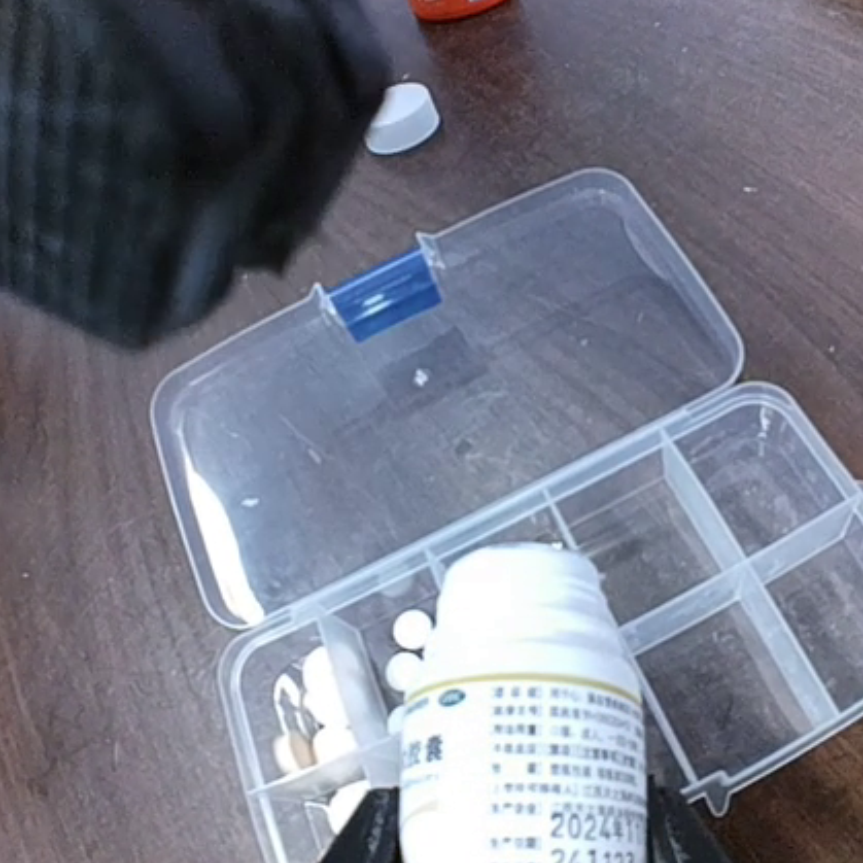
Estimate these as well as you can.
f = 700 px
Suppose the white pill bottle at pixel (524, 734) and the small white cap at pixel (404, 122) were aligned directly in front of the lens, one behind the other. Which would be hidden, the small white cap at pixel (404, 122) or the white pill bottle at pixel (524, 734)? the small white cap
Advising a photographer using on-camera flash on two matching objects: which risks being overexposed, the white pill bottle at pixel (524, 734) or the blue latch at pixel (400, 287)? the white pill bottle
